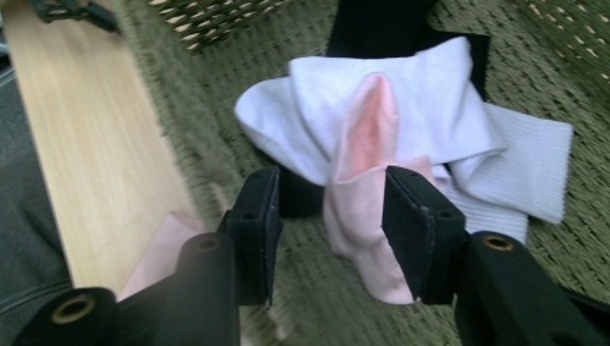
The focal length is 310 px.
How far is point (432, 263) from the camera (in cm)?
7.4
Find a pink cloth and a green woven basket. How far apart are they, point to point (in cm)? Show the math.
Pink cloth: pixel (364, 154), depth ≈ 18.4 cm
Green woven basket: pixel (210, 46), depth ≈ 27.0 cm
Gap in the image plane ≈ 15.2 cm
Depth gap = 27.0 - 18.4 = 8.6 cm
Total distance = √(gap in the image plane² + depth gap²) = √(15.2² + 8.6²) = 17.5 cm
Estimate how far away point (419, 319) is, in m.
0.200
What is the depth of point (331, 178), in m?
0.185
